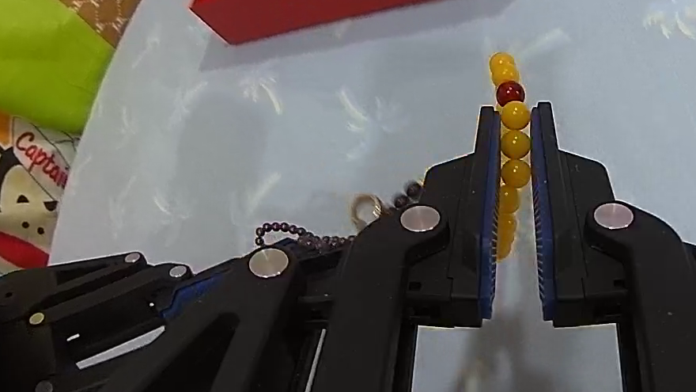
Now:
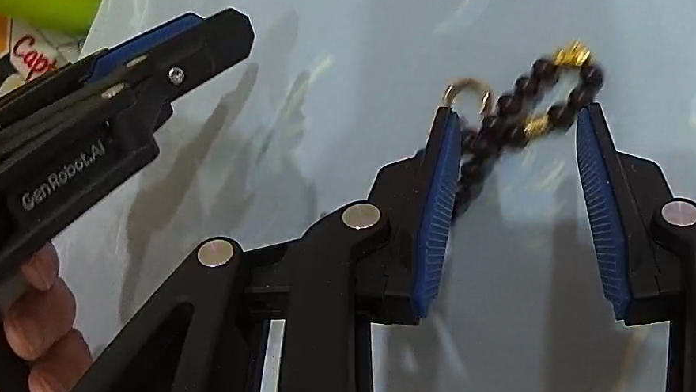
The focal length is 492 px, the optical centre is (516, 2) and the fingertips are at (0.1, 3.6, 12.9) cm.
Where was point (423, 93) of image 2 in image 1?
[339, 206]
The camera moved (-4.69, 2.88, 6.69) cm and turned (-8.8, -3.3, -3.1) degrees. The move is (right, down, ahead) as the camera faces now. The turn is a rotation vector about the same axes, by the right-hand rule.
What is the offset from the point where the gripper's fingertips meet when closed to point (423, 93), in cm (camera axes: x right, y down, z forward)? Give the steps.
In image 1: (339, 206)
Lens distortion: too large to triangulate
Depth by eye ~ 17.2 cm
Right of the camera = (x - centre x) * depth / focal length = (423 - 516) * 17.2 / 492 = -3.3 cm
Down from the camera = (y - centre y) * depth / focal length = (93 - 2) * 17.2 / 492 = 3.2 cm
From the fingertips = (right, down, depth) - fingertips = (-3.3, 3.2, 17.2) - (0.1, 3.6, 12.9) = (-3.4, -0.4, 4.3) cm
Between the fingers? no
